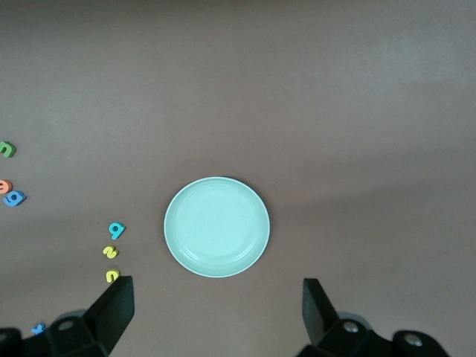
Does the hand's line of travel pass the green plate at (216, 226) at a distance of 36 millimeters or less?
nope

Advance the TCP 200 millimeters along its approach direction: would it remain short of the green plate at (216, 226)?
yep

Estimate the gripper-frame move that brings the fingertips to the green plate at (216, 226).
left by 30 millimeters, down by 77 millimeters, forward by 392 millimeters

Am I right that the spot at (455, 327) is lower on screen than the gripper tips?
yep

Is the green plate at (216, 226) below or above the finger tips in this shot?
above

